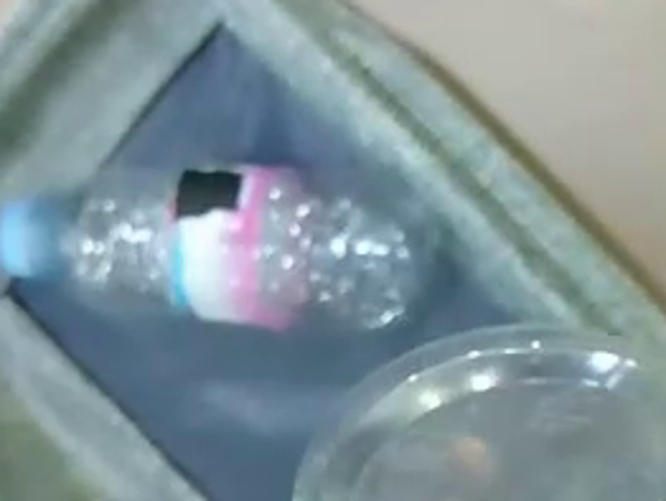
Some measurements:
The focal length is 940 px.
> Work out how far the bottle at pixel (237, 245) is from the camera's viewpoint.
Its depth is about 0.307m.
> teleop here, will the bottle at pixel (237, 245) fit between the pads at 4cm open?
nope
